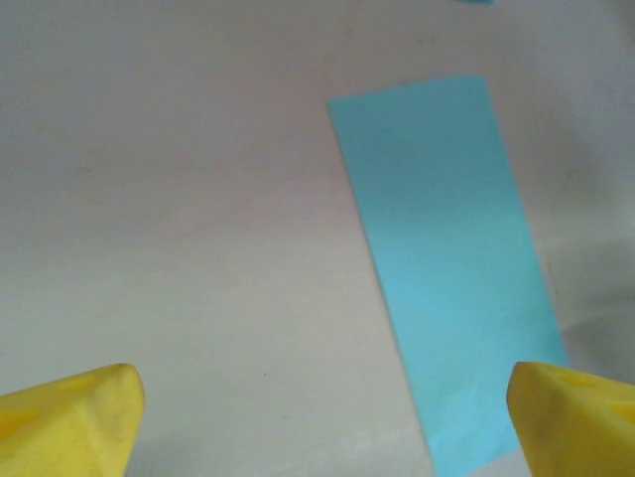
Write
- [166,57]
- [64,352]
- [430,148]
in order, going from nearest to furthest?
[64,352] → [166,57] → [430,148]

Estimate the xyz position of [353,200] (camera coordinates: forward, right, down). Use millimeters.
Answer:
(192, 17, -18)

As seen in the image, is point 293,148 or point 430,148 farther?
point 430,148

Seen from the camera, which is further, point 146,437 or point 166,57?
point 166,57

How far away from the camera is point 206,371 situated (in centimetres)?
16.0

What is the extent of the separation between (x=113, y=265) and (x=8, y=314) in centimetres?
3.8

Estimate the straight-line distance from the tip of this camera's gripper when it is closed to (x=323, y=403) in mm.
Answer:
90

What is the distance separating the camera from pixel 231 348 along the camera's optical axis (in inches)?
6.46

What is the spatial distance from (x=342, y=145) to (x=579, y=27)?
21.1 centimetres

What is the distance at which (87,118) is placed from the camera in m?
0.156

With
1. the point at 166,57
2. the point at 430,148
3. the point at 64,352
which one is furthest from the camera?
the point at 430,148

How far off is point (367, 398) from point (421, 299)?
0.181ft

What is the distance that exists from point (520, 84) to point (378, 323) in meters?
0.176

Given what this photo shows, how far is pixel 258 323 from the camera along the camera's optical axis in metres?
0.169

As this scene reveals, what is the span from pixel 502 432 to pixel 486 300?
0.070 m

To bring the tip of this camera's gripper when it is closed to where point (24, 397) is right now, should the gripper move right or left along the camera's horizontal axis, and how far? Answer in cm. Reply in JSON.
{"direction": "left", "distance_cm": 5.9}

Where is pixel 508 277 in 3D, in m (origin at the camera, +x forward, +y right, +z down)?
(0.219, 0.108, 0.022)

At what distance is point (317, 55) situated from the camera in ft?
0.639

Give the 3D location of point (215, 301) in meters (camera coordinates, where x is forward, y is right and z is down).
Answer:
(0.164, -0.043, 0.027)

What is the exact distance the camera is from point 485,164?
0.734 ft

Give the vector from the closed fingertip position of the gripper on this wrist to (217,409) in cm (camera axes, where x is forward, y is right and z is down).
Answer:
(6.6, -4.3, 3.6)

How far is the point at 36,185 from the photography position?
0.147 metres

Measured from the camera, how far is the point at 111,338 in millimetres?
149

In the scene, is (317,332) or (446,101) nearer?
(317,332)

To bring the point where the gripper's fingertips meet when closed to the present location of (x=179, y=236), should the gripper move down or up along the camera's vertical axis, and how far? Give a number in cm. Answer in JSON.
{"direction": "up", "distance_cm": 3.6}

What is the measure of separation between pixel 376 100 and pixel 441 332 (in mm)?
124

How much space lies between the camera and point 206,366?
0.524ft
